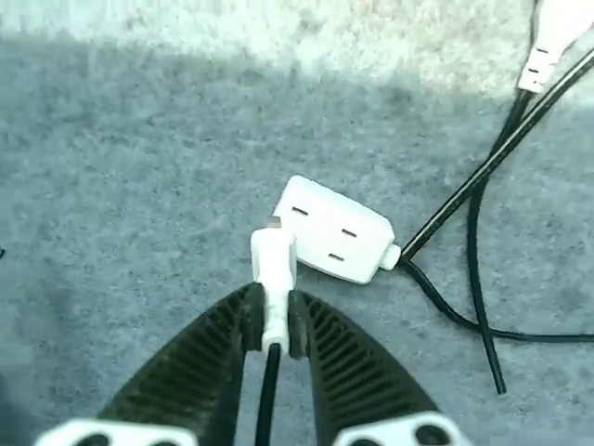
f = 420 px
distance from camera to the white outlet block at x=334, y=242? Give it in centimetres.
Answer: 17.1 centimeters
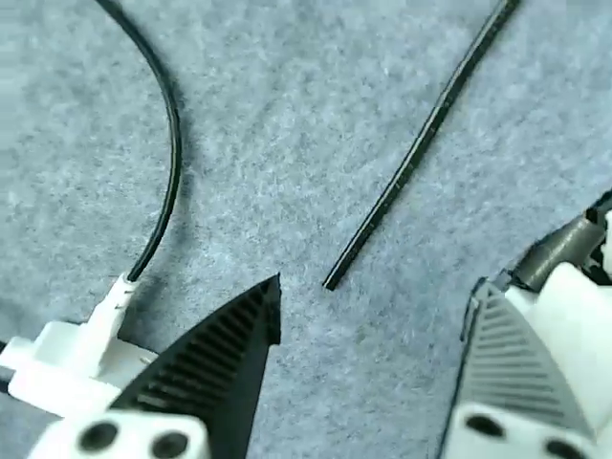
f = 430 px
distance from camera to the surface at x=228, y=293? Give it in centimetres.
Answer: 17.9 centimeters
